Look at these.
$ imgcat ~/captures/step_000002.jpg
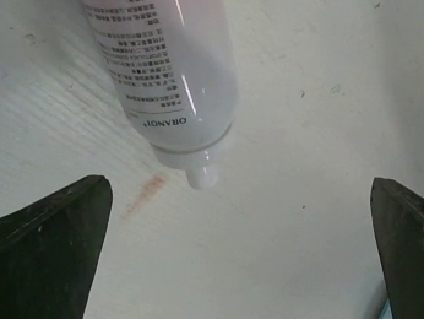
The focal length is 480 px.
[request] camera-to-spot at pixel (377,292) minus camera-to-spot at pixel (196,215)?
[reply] 11 cm
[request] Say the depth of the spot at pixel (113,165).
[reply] 22 cm
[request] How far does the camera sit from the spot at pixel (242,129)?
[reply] 23 cm
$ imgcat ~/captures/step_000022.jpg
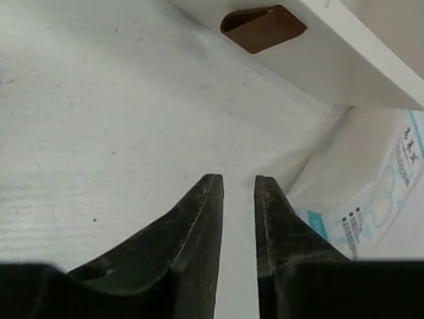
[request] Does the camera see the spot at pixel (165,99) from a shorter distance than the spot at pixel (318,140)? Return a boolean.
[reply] true
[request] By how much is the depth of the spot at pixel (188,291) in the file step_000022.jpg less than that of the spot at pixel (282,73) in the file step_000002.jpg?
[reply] 14 cm
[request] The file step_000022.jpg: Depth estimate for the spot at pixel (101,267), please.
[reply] 8 cm
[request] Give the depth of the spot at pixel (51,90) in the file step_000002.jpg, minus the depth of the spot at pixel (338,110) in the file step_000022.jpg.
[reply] -15 cm
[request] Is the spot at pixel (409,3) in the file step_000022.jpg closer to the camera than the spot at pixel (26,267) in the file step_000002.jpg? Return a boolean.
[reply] false
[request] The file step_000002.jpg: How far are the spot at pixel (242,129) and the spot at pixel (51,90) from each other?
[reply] 9 cm
